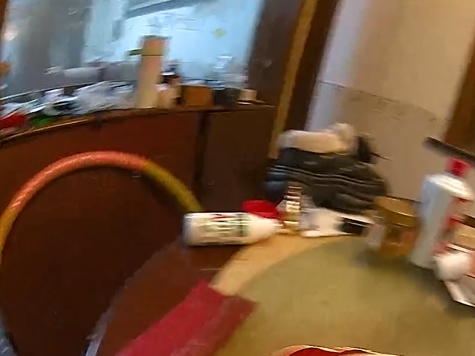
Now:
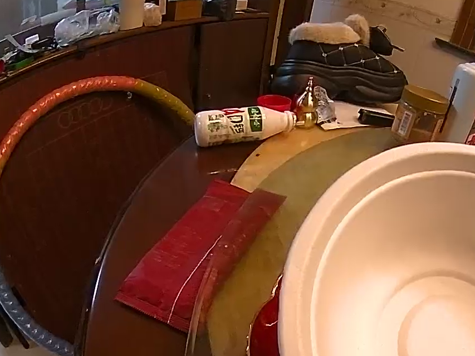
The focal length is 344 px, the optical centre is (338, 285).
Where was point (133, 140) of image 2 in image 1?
[136, 217]
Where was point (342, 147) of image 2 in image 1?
[321, 254]
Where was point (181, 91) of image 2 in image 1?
[185, 173]
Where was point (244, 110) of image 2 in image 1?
[233, 216]
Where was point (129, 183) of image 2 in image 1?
[128, 258]
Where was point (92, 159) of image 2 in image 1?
[96, 228]
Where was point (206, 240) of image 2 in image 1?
[186, 335]
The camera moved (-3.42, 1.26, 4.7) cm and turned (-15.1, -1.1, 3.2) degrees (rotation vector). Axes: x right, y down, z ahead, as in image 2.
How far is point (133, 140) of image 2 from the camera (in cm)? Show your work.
In image 1: (136, 217)
Lens distortion: too large to triangulate
Estimated depth ≈ 89.0 cm
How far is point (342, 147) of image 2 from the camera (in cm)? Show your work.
In image 1: (321, 254)
Lens distortion: too large to triangulate
Estimated depth ≈ 43.7 cm
